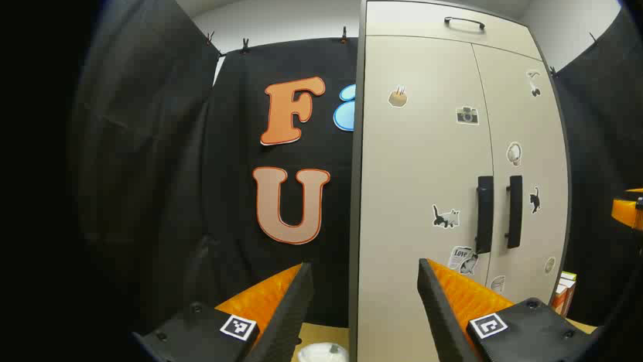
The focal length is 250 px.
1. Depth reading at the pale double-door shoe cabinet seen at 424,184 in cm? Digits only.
47.5
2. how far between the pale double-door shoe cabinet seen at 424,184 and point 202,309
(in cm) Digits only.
47.4
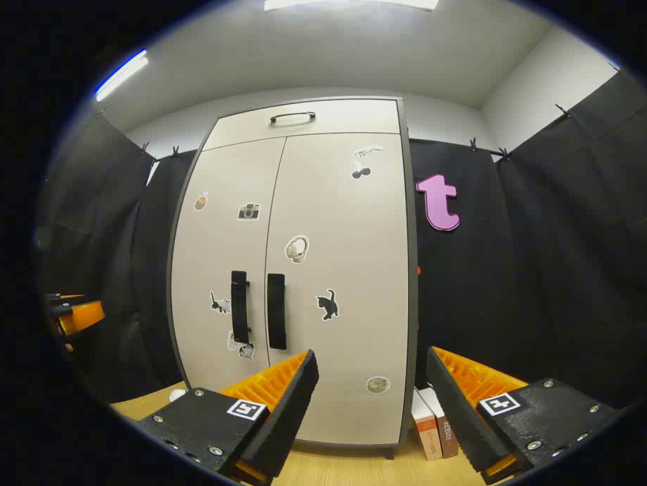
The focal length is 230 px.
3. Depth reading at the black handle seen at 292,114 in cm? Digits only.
49.7
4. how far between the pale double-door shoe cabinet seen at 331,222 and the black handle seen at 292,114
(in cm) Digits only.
36.0
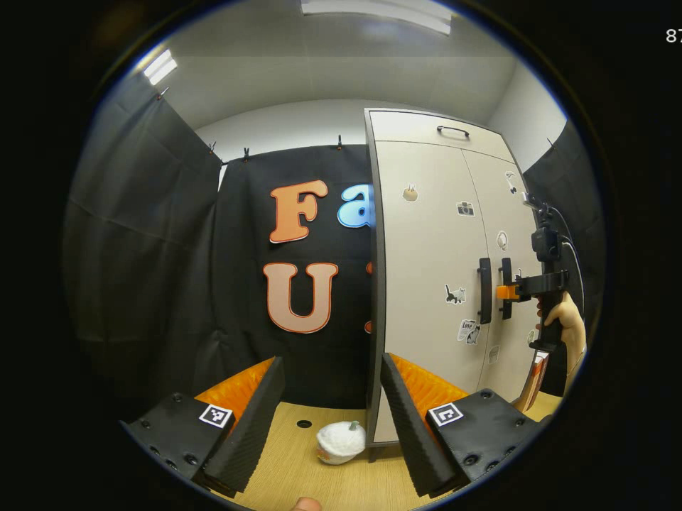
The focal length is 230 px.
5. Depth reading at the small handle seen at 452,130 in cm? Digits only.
58.4
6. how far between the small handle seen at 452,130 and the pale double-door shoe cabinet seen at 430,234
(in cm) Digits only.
45.1
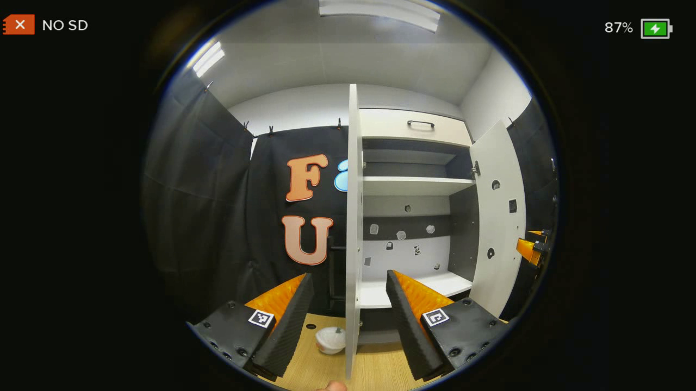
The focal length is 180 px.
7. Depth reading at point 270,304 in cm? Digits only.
8.0
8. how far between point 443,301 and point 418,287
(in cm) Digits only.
2.6
